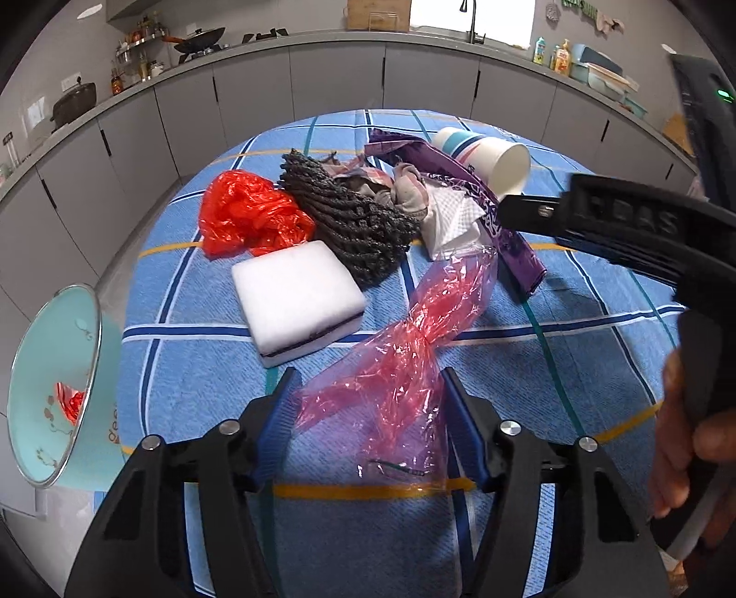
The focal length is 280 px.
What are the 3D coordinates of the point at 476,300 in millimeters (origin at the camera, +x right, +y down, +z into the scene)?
(60, -1, 151)

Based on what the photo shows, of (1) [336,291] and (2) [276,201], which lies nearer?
(1) [336,291]

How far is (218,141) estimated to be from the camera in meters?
1.219

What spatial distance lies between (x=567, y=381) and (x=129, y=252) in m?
1.679

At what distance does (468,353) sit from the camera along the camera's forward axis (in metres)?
0.146

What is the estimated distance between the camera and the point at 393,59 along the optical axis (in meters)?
0.900

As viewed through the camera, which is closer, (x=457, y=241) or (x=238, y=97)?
(x=457, y=241)

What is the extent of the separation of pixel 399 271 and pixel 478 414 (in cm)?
11.5

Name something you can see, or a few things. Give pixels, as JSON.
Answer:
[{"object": "wok", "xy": [199, 39]}, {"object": "bright window", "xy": [468, 14]}]

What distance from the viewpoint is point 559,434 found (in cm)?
11.1

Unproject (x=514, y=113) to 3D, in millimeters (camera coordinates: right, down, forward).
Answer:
(722, -931, 1033)

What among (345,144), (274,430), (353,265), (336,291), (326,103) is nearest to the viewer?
(274,430)

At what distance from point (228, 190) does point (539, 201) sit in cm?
18.5

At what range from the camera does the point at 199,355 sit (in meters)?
0.130

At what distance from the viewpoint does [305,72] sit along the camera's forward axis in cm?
95.6

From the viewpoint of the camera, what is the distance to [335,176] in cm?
19.9

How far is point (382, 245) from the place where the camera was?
15.5 cm

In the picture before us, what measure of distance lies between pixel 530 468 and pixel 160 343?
0.181 meters
